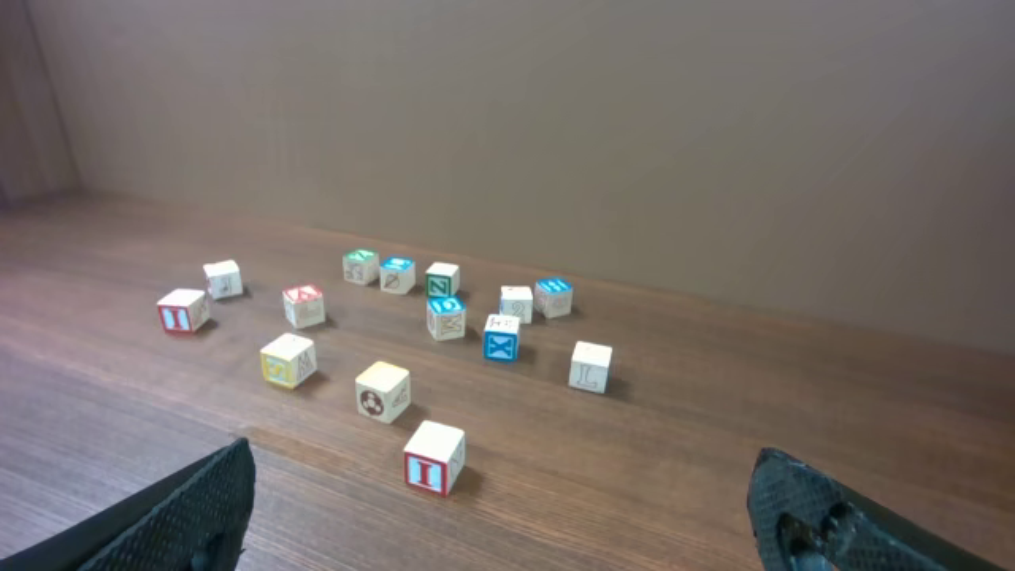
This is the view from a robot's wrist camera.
### In a depth image where larger numbers mean farther from the camera, which would have the smaller value, the green-faced cube at [360, 262] or the cream cube at [383, 381]?
the cream cube

### Dragging the red-numbered cube at [184, 314] to the left in the image: away from the centre or toward the centre?
away from the centre

### If y coordinates were measured upward from the bottom edge of the photo, which of the cream cube at [383, 381] or the green-faced cube at [360, 262] would have the smaller y?
the cream cube

### After a horizontal flip (left swapped with right), which half of the image would the red-numbered cube at [184, 314] be in, left or right?
right

